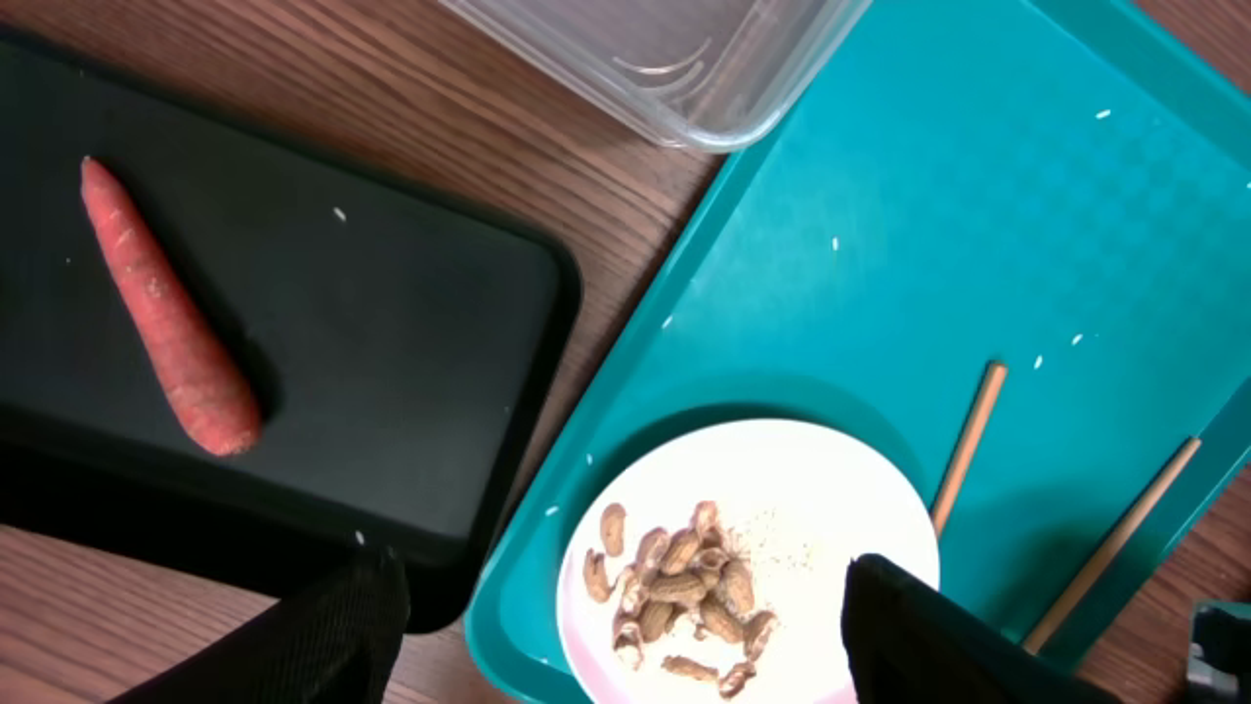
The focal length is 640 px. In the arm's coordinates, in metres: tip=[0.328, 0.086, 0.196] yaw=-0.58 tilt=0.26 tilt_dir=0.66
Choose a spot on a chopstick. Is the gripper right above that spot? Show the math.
Chopstick: at (1148, 499)
Going straight down, the gripper lands at: (588, 335)
Offset right in the image ≈ 0.291 m
Offset up in the image ≈ -0.088 m
Image right, in the arm's axes = (cos(yaw), sin(yaw)) = (cos(-0.58), sin(-0.58)) = (0.836, -0.548)
Image up, in the arm's axes = (-sin(yaw), cos(yaw)) = (0.548, 0.836)
Move = offset right * image right + offset up * image up = 0.291 * (0.836, -0.548) + (-0.088) * (0.548, 0.836) = (0.195, -0.233) m
Target = tip + move = (0.328, 0.086) + (0.195, -0.233) = (0.523, -0.147) m
Length of the move = sqrt(0.195^2 + (-0.233)^2) = 0.304 m
Lined up (within 0.02 m)? 0.304 >= 0.02, so no
